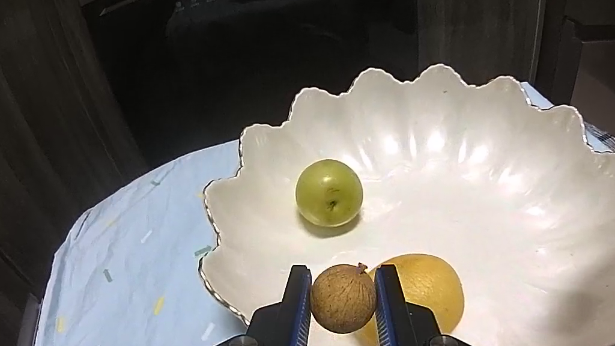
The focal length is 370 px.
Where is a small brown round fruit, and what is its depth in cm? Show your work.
Position in the image: (343, 298)
Edges: (343, 264), (343, 334)
Span in the image = 334 − 264 = 70 px
Physical span ≈ 2.2 cm
Distance from the camera = focal length × physical span / span in the image = 370 × 2.2 / 70 = 11.6 cm
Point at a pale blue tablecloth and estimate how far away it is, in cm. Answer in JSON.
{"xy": [118, 254], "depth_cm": 27.5}
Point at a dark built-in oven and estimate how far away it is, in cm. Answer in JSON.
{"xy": [250, 14], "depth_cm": 57.5}
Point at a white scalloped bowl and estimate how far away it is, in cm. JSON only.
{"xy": [556, 207], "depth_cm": 25.0}
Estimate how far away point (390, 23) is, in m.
0.651
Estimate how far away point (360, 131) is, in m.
0.319
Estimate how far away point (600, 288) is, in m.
0.178
